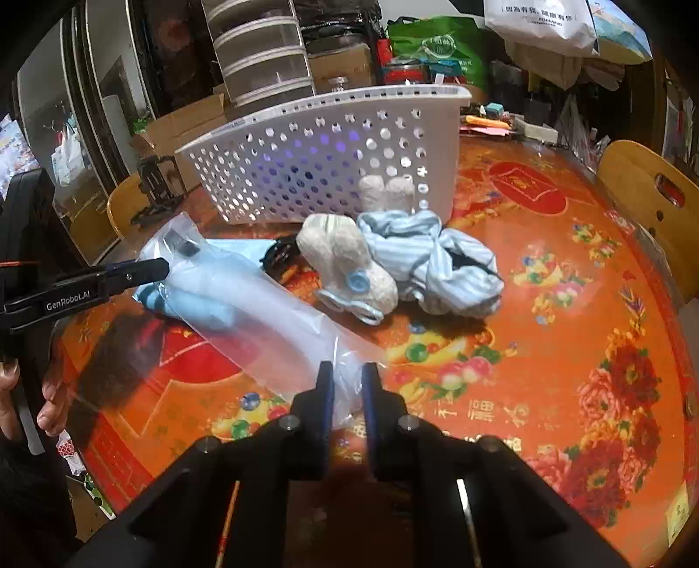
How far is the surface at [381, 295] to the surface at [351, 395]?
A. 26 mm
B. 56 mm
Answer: B. 56 mm
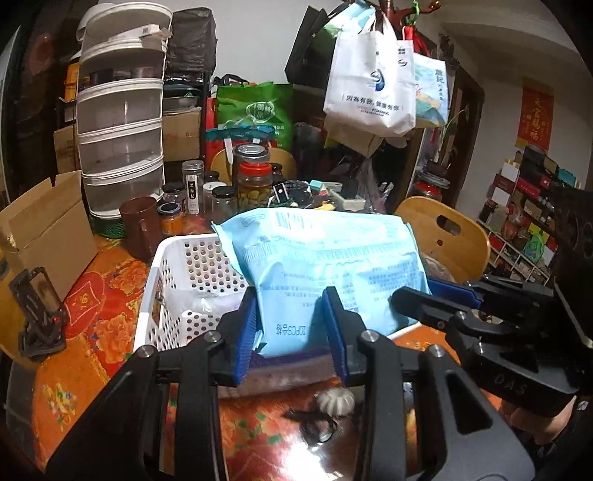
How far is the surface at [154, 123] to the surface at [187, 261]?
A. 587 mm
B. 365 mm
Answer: B. 365 mm
